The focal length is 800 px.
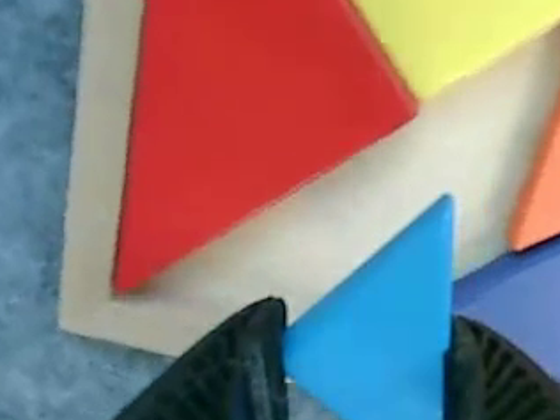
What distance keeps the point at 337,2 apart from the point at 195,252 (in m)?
0.06

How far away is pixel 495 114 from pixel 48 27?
0.08 m

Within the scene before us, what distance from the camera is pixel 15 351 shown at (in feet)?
0.59

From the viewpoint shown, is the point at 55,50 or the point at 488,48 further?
the point at 55,50

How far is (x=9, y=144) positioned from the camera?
0.531 feet

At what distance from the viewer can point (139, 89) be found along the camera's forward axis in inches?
5.59

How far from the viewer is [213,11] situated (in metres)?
0.13

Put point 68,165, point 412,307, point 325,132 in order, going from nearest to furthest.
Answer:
point 412,307 → point 325,132 → point 68,165

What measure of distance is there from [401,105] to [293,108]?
1.9cm

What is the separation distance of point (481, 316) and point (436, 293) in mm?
39

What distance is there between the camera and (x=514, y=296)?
14.5cm

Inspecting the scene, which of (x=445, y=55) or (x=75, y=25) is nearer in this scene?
(x=445, y=55)

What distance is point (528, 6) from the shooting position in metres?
0.12

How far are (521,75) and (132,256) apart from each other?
78 mm

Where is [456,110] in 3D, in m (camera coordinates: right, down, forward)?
(0.031, -0.018, 0.141)

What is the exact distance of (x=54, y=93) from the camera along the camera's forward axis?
0.16 meters

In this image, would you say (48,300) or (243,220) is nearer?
(243,220)

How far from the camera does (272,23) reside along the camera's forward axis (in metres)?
0.13

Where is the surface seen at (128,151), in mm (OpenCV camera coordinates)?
(-26, -10, 147)

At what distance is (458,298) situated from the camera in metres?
0.15

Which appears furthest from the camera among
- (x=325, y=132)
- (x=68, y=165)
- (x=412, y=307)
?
(x=68, y=165)

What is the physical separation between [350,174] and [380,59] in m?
0.03

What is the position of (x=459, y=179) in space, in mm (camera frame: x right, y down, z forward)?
(33, -6, 145)
